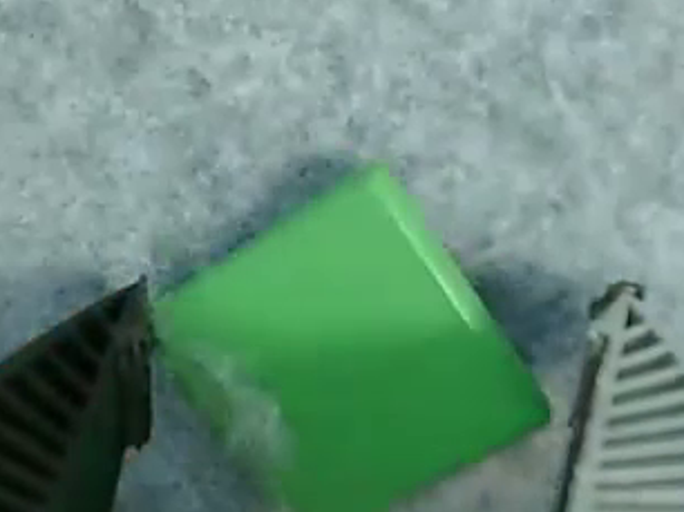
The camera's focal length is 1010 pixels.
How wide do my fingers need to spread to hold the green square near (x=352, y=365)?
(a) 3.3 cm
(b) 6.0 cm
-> a
